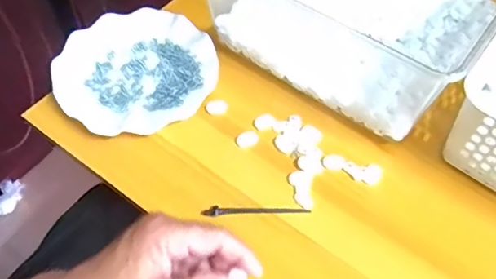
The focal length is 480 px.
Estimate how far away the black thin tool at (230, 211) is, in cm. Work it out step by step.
Edges: (201, 211), (311, 211)
Real size across the view: about 10.9 cm
Size in the image = 311 - 201 = 110 px
Depth = focal length * real size / size in the image = 480 * 10.9 / 110 = 47.6 cm
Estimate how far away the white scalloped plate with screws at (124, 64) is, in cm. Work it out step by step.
Edges: (50, 71), (219, 71)
Real size across the view: about 19.8 cm
Size in the image = 219 - 50 = 169 px
Depth = focal length * real size / size in the image = 480 * 19.8 / 169 = 56.2 cm
